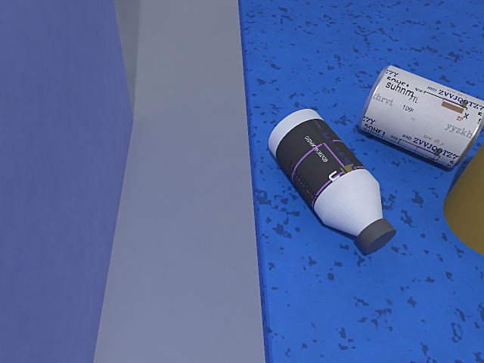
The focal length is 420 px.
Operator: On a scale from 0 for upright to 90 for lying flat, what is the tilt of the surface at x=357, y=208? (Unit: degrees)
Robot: 47
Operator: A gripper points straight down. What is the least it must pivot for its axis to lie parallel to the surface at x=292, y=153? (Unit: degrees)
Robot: 28
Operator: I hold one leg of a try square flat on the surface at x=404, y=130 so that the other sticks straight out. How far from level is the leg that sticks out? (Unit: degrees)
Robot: 6
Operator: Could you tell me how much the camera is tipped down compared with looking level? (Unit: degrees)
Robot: 51
